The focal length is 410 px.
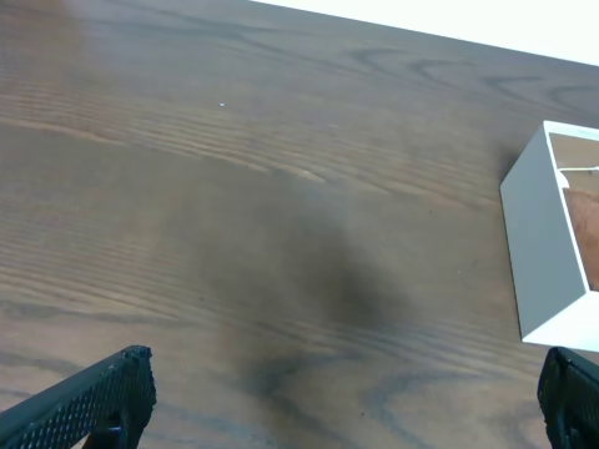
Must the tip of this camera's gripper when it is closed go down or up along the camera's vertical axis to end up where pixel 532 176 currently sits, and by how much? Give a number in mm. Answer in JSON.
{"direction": "up", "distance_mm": 80}

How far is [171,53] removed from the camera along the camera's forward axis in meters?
0.567

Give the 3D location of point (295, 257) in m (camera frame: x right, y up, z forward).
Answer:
(-0.003, -0.032, 0.394)

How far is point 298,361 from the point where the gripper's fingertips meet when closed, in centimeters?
25.7

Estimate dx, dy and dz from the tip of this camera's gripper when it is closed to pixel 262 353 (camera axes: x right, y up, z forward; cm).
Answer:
(-3.9, -7.4, 24.8)

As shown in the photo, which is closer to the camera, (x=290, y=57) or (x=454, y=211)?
(x=454, y=211)

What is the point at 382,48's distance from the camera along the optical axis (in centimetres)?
59.6

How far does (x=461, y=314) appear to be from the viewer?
0.364 meters

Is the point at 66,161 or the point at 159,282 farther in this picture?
the point at 66,161

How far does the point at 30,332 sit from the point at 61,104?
28.2 cm

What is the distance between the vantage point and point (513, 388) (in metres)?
0.327

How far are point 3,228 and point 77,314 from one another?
4.87 inches

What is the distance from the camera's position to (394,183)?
0.450 m

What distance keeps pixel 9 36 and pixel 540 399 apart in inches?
28.04

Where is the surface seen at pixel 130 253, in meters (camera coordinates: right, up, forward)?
(-0.156, -0.027, 0.394)

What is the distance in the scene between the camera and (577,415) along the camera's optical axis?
7.2 centimetres

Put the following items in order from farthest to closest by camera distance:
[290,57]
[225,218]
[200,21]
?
1. [200,21]
2. [290,57]
3. [225,218]

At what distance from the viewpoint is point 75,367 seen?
0.335 m

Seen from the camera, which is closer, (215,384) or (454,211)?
(215,384)

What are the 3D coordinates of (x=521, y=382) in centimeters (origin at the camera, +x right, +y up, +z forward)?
(19.1, -13.7, 33.0)

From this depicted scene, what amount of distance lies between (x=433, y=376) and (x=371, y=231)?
0.495 feet

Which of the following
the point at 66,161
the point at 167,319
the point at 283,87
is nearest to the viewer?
the point at 167,319

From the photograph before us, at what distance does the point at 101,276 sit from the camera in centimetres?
38.0

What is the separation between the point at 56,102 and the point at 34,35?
14.8cm

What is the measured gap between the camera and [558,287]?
30.5 centimetres

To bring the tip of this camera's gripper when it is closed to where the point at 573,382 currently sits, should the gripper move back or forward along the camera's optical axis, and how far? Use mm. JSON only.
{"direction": "back", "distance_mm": 21}

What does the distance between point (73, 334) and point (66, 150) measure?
21.5cm
